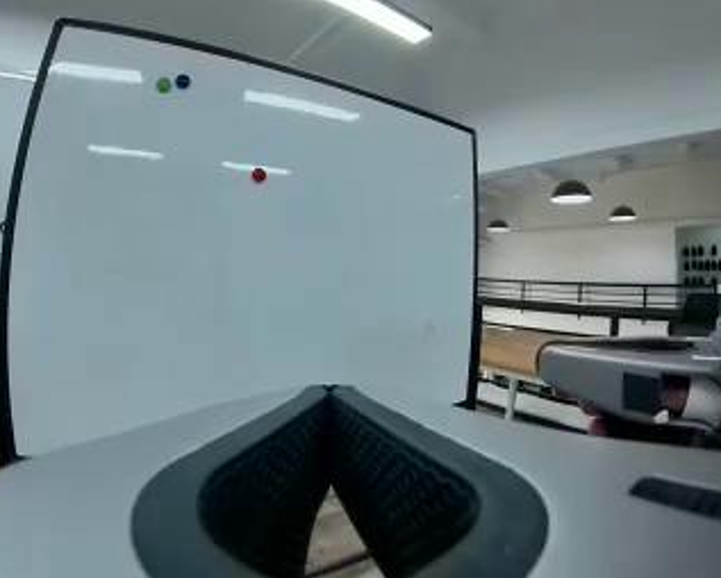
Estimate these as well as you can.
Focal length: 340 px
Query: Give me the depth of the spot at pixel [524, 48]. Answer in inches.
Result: 100.8 inches
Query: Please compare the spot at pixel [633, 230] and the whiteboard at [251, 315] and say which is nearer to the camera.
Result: the whiteboard at [251, 315]
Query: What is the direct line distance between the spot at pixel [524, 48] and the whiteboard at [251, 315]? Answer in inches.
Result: 135.2 inches
